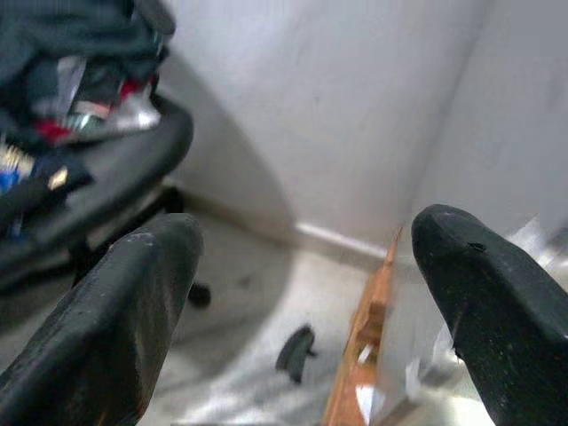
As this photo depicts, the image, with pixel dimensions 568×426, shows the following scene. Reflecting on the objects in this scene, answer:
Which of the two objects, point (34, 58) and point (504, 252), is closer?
point (504, 252)

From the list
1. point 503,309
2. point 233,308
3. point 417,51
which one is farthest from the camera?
point 233,308

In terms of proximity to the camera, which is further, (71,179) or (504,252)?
(71,179)

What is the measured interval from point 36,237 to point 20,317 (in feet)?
1.81

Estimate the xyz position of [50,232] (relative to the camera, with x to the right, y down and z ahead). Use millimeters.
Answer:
(-299, 26, 461)

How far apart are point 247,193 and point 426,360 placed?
67.3 cm

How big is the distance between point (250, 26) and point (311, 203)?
408 millimetres

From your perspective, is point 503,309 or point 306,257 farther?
point 306,257

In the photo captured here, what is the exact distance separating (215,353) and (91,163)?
510mm

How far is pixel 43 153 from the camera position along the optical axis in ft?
1.57

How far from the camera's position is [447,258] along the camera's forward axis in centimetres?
8.4

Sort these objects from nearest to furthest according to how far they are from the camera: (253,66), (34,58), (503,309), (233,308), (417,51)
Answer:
(503,309) → (34,58) → (417,51) → (253,66) → (233,308)

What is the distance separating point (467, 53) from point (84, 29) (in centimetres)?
54.3

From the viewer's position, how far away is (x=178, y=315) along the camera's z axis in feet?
0.29

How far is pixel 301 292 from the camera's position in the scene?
0.91m

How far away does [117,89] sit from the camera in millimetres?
527

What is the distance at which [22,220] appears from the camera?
1.440 feet

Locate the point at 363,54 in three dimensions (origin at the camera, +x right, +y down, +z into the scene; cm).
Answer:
(13.2, -26.2, 59.5)

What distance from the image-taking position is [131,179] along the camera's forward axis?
0.53 meters

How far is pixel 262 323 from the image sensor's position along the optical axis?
2.814 ft

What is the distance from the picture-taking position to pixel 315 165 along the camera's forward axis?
0.80m

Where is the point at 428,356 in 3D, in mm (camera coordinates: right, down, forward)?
(129, 129, 321)

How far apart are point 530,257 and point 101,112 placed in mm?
570
